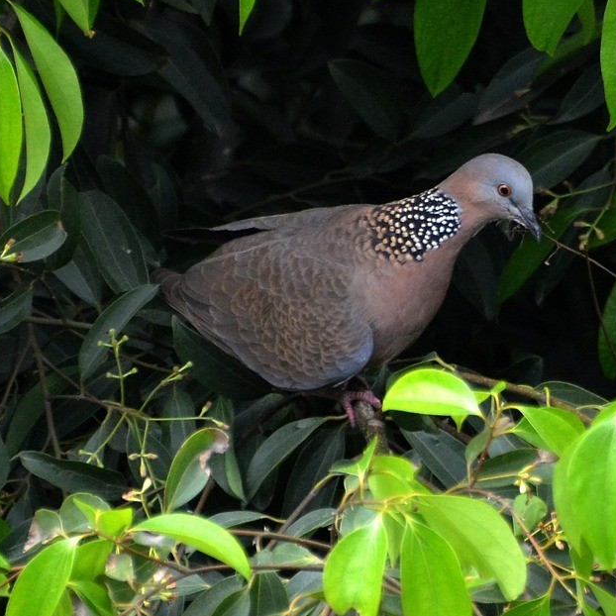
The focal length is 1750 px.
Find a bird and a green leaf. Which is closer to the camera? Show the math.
Bird: pixel (343, 278), depth ~ 92.0 cm
Green leaf: pixel (441, 6), depth ~ 80.9 cm
Comparison: 80.9 < 92.0
Closer: green leaf
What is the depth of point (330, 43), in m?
1.069
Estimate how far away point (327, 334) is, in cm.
90.1
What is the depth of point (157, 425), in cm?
81.4
